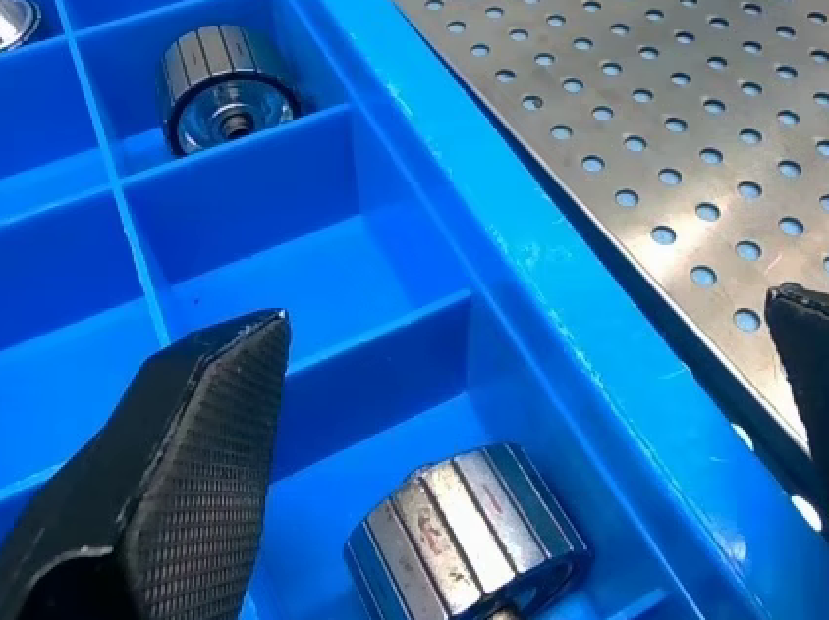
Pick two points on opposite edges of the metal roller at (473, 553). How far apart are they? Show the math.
Real size ~ 3.2 cm
Endpoints: (365, 603), (565, 512)
Apparent size = sqrt((565 - 365)**2 + (603 - 512)**2) = 220 px
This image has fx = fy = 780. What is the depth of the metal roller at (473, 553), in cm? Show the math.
Depth = focal length * real size / apparent size = 780 * 3.2 / 220 = 11.3 cm
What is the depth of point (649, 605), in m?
0.101
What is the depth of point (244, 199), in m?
0.170
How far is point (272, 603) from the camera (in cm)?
13.3
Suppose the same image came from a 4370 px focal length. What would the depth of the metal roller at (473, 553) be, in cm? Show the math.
Depth = focal length * real size / apparent size = 4370 * 3.2 / 220 = 63.6 cm
